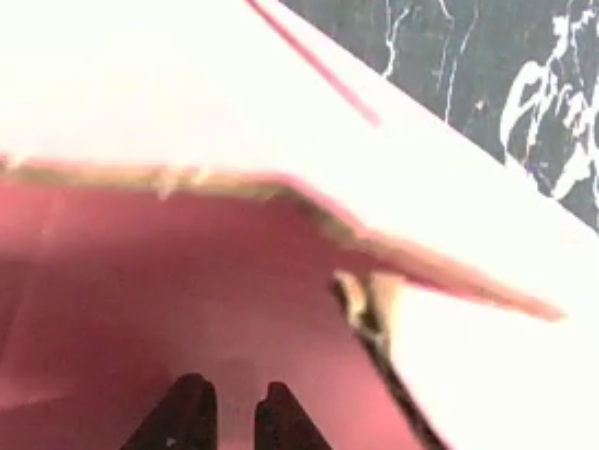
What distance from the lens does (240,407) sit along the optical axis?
154 millimetres

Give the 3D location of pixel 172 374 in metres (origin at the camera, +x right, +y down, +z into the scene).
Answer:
(-0.019, 0.023, 0.141)

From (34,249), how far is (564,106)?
0.506 feet

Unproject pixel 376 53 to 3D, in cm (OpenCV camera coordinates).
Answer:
(1.3, -3.0, 17.0)

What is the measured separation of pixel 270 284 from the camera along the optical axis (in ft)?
0.491

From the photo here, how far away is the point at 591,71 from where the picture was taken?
241 mm

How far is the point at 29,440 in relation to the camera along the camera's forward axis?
0.405ft

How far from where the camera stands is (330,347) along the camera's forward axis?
6.51 inches

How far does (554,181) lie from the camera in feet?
0.781

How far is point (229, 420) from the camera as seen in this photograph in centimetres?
15.3

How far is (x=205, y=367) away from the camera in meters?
0.146

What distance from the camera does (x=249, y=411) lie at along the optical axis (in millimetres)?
156

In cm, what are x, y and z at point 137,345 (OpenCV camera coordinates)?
(-2.3, 1.7, 13.3)
